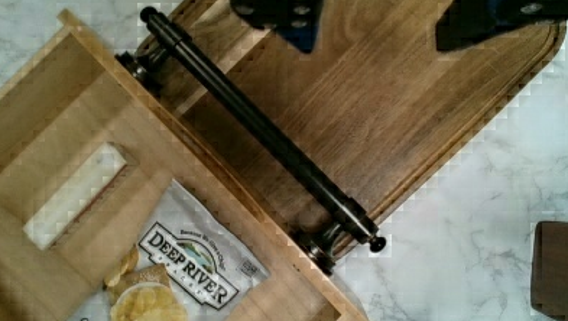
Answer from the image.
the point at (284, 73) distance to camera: 18in
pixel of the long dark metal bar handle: (257, 127)
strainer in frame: no
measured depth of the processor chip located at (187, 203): can't see any processor chip
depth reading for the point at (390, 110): 18in
